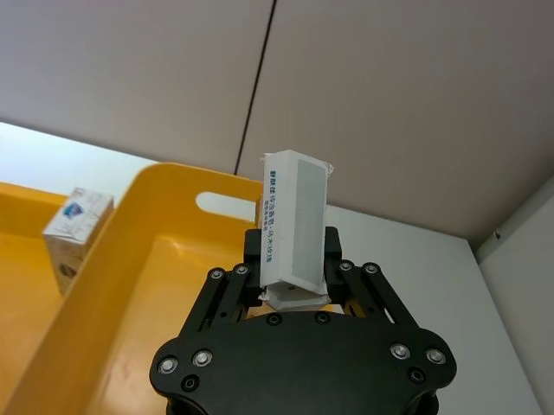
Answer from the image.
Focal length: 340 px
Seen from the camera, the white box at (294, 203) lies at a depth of 15.4 cm.
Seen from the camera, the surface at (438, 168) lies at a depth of 47.6 cm.
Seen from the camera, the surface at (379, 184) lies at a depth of 50.8 cm.
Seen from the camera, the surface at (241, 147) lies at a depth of 49.2 cm.
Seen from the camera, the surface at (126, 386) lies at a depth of 30.6 cm.
